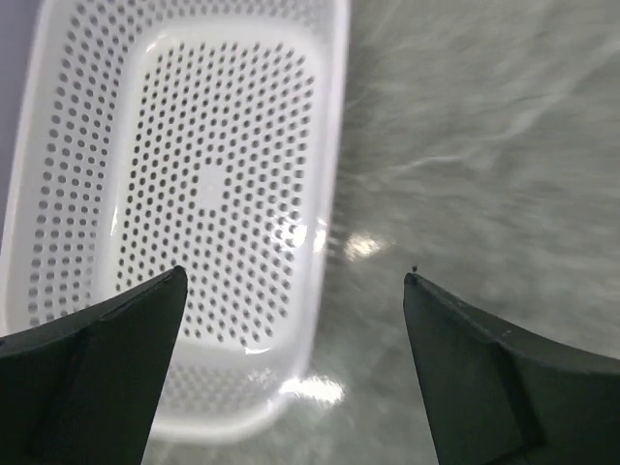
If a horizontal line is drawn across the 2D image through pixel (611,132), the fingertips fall below it.
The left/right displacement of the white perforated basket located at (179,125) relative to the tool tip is 11.5 cm to the left.
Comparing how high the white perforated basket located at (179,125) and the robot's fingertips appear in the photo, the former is higher.
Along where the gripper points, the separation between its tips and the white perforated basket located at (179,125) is 21.5 cm.
